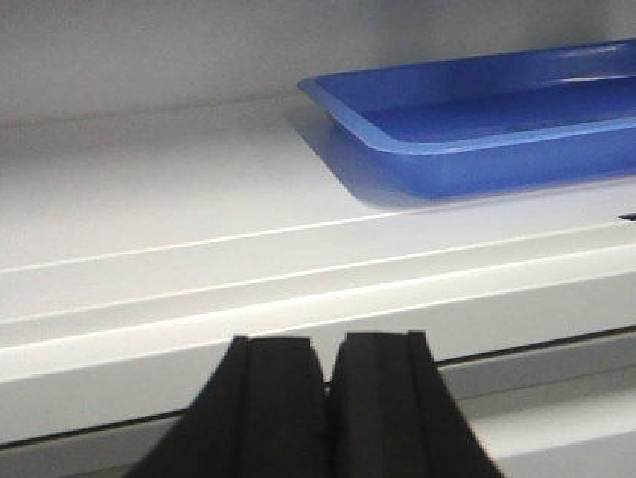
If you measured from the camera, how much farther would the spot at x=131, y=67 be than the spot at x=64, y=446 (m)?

0.383 m

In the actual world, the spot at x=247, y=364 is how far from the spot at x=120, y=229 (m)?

0.279 m

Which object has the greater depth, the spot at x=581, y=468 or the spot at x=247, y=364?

The spot at x=581, y=468

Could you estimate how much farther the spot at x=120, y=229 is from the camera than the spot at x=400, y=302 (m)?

0.086 m

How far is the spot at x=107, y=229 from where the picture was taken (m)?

0.371 m

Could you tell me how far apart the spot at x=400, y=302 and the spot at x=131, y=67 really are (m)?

0.451 m

